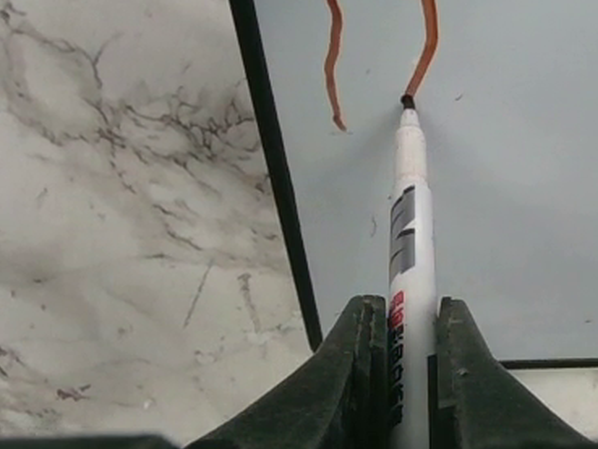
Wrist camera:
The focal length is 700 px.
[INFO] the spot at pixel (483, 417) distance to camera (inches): 3.1
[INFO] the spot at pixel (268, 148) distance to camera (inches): 8.8
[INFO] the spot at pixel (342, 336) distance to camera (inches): 4.7
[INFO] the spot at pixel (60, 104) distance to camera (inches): 13.6
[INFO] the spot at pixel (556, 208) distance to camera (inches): 8.4
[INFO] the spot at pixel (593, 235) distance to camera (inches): 8.6
